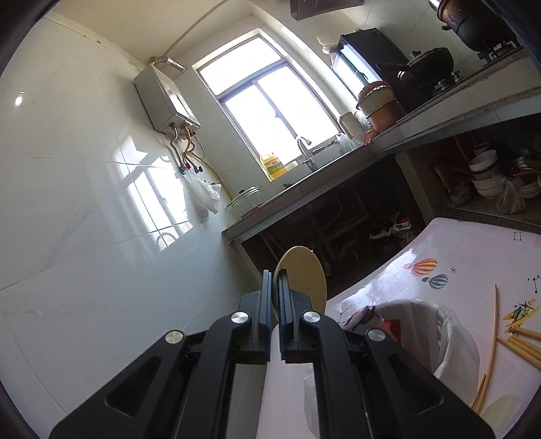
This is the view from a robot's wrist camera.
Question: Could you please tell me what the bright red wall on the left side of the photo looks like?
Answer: The wall on the left is actually white or pale grey, with a shiny surface that reflects the light.

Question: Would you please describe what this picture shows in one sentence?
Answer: A black gripper is positioned over a white container on a light patterned surface in a kitchen that appears tilted, with a window, a faucet, cookware and a wall-mounted appliance in the background.

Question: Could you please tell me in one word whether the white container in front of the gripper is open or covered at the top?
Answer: Open

Question: What distance is the spot at (116,316) from the camera at, in inches? Just the number.
Answer: 13.3

Question: In terms of depth, which comes first from the camera: the spot at (150,142) or the spot at (278,89)?
Answer: spot at (150,142)

Question: Depth ordering question: the point at (303,274) in front of the spot at (390,221) relative to the camera? Yes or no?
Answer: yes

